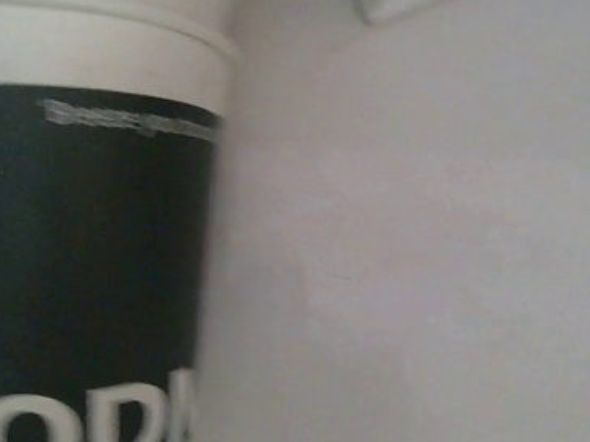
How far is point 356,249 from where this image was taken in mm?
199

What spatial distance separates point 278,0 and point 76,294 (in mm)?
123

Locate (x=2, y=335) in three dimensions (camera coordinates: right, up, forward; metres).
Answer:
(-0.059, -0.023, 0.125)

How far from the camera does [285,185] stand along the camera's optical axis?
0.200m

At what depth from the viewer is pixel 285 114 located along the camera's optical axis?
20.3 cm

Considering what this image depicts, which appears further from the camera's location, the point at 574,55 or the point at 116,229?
the point at 574,55

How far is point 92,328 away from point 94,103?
0.151ft

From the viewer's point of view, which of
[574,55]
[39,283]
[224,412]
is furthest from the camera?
[574,55]

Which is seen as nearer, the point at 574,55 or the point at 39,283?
the point at 39,283

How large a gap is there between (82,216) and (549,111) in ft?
0.502

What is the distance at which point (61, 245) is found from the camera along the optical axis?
127 millimetres

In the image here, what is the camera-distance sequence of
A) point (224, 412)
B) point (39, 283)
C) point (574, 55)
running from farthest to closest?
point (574, 55) → point (224, 412) → point (39, 283)

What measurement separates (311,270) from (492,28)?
99 millimetres

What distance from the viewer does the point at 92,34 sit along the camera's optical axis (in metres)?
0.128

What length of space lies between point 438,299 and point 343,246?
0.112ft

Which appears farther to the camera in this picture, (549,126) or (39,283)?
(549,126)

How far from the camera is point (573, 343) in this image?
0.654 ft

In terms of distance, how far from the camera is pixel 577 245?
0.667 feet

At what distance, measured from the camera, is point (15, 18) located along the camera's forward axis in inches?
4.81

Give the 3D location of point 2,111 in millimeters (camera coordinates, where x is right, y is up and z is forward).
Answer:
(-56, 21, 122)

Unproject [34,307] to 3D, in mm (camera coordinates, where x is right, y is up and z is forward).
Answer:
(-52, -17, 125)

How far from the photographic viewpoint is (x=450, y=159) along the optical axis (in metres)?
0.205

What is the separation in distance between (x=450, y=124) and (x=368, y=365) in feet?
0.267
